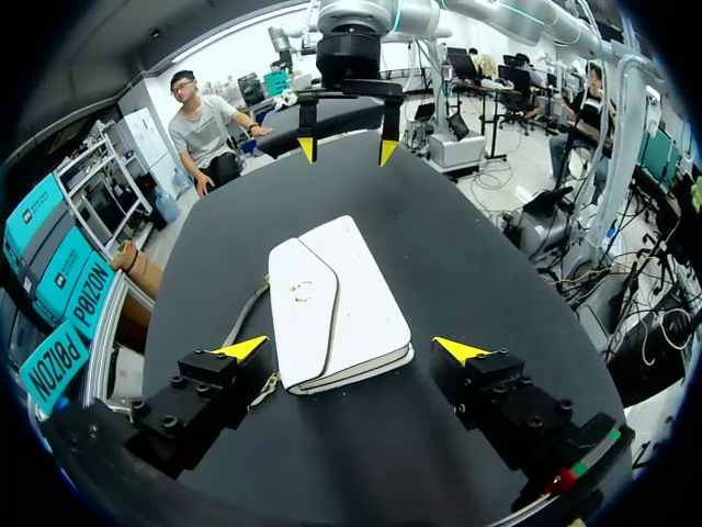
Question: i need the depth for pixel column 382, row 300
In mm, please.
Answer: Roughly 219 mm

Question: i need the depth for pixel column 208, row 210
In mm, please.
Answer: Roughly 592 mm

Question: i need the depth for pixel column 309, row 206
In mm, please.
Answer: Roughly 455 mm

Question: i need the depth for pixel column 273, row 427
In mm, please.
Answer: Roughly 201 mm

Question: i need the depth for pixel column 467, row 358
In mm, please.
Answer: Roughly 76 mm

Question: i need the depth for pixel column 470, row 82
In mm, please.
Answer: Roughly 1395 mm

